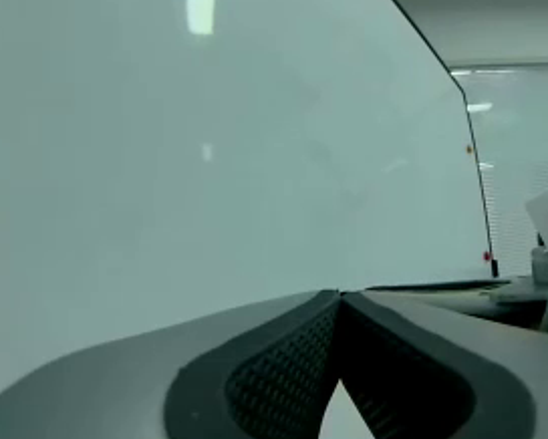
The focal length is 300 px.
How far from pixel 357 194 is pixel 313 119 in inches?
3.69

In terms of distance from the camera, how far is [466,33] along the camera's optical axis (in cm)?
163.1

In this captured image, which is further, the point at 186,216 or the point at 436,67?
the point at 436,67

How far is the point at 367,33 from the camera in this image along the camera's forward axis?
1.215ft

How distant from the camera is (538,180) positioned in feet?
4.838

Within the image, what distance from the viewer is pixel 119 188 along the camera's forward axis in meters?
0.158

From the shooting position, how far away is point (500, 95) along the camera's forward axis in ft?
5.140

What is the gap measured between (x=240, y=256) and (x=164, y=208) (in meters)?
0.060

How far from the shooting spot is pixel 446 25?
1681 millimetres

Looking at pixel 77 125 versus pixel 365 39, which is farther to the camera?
pixel 365 39

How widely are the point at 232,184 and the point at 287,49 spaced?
0.144 meters

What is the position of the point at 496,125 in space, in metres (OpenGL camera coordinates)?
(1.446, 0.559, -1.579)

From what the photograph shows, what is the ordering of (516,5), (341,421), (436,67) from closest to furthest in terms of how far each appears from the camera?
1. (341,421)
2. (436,67)
3. (516,5)

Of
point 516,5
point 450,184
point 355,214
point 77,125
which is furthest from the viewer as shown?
point 516,5

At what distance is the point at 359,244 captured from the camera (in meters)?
0.304

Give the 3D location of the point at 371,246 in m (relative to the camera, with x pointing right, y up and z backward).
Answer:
(0.103, -0.032, -0.320)

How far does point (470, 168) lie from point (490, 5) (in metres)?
2.021

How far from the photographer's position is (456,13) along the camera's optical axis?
165.4 centimetres

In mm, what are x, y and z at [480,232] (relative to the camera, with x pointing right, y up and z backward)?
(548, -59, -714)

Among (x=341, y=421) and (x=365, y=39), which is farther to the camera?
(x=365, y=39)

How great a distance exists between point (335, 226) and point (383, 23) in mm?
391

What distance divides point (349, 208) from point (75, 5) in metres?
0.273

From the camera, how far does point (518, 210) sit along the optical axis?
1.519m
